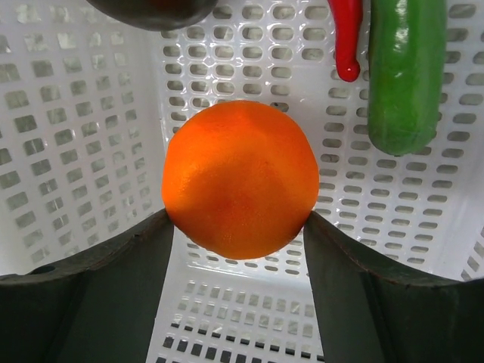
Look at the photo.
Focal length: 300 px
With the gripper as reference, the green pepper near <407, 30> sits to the right.
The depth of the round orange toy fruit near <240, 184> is 12.3 cm.
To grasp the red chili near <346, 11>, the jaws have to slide right.
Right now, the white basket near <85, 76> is 10.1 cm from the gripper tips.
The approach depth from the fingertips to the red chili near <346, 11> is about 5.6 cm.
